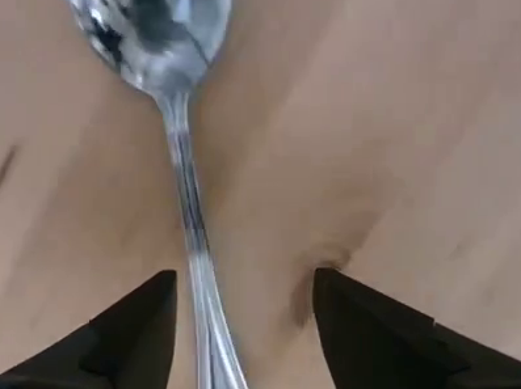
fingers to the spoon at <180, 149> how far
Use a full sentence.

Right now, the spoon at <180, 149> is 4 centimetres from the gripper tips.

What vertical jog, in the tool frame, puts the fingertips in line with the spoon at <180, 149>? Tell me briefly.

Shift 3 centimetres up.

